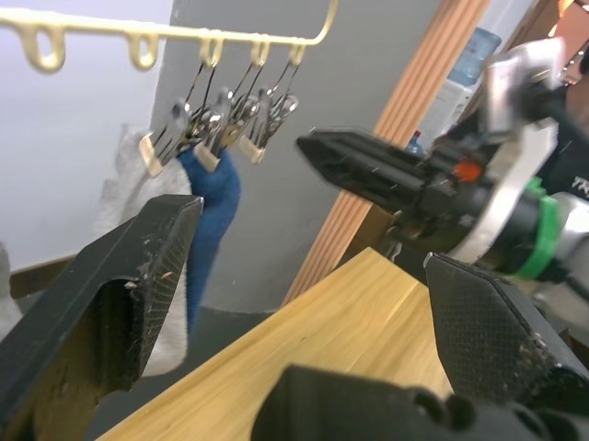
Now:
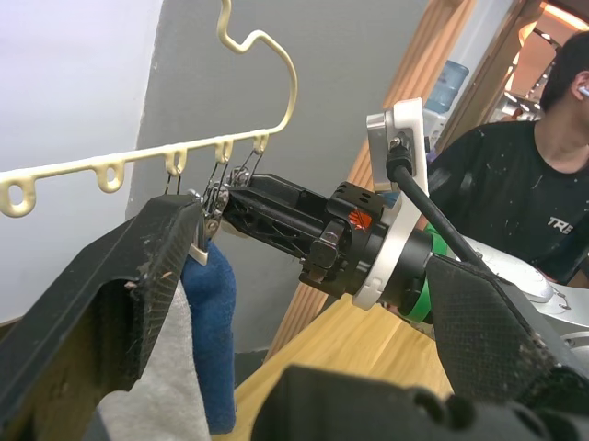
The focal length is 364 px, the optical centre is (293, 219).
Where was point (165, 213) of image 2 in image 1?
on the gripper
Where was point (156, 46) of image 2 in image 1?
out of view
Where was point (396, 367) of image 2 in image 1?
[410, 325]
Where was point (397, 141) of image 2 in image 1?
moved
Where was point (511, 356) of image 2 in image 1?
on the gripper
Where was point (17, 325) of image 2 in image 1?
on the gripper
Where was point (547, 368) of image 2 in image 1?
on the gripper
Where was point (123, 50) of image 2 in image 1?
out of view
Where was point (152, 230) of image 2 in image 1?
on the gripper
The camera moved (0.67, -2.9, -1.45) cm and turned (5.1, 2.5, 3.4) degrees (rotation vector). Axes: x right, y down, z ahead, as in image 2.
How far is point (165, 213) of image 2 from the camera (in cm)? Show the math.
Same point in image 1: it moves with the camera, so can't triangulate
Estimated depth ≈ 7.6 cm
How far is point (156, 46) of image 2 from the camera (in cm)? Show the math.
Same point in image 1: out of view, so can't triangulate
Estimated depth ≈ 70.9 cm
